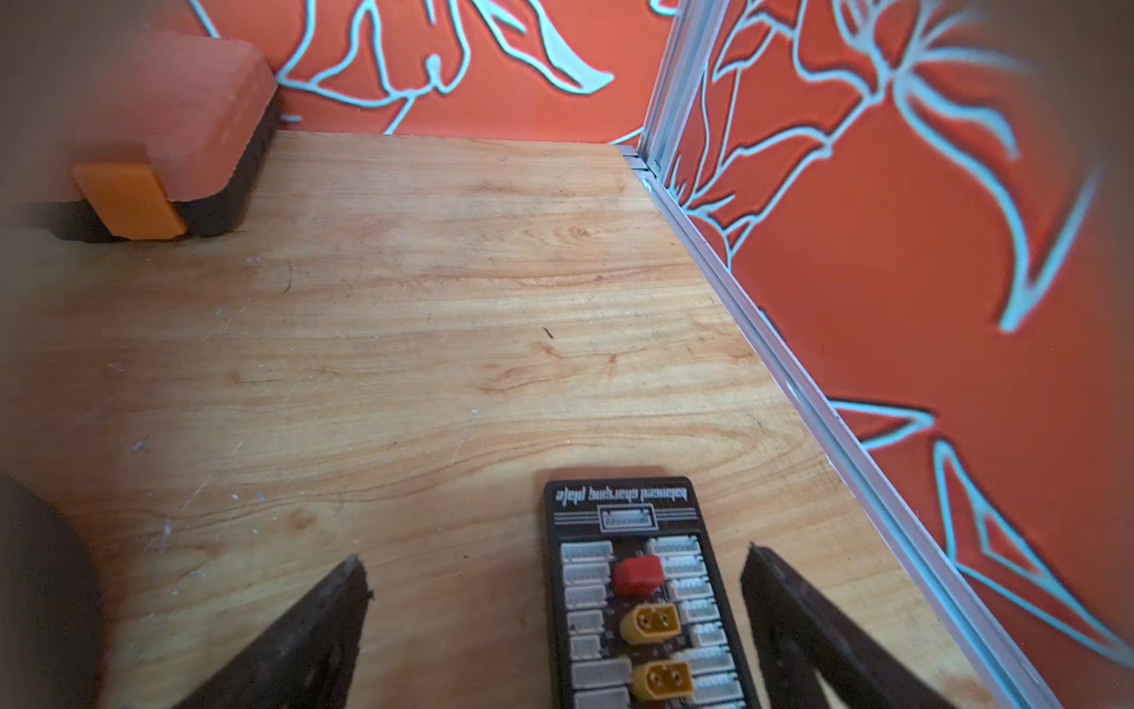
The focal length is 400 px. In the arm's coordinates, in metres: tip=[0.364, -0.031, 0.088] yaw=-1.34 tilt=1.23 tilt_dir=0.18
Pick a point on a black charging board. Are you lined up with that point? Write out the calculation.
Black charging board: at (639, 601)
Where the gripper would land, going straight down: (528, 637)
Gap right in the picture ≈ 0.039 m
Gap up in the picture ≈ 0.009 m
Picture right, in the arm's axes = (cos(yaw), sin(yaw)) = (cos(-1.34), sin(-1.34)) = (0.229, -0.973)
Picture up, in the arm's axes = (-sin(yaw), cos(yaw)) = (0.973, 0.229)
Move = gap right × picture right + gap up × picture up = 0.039 × (0.229, -0.973) + 0.009 × (0.973, 0.229) = (0.018, -0.036) m
Target = tip + move = (0.364, -0.031) + (0.018, -0.036) = (0.382, -0.067) m
Length of the move = √(0.018² + (-0.036)²) = 0.040 m
Lined up (within 0.02 m)? 0.040 ≥ 0.02, so no
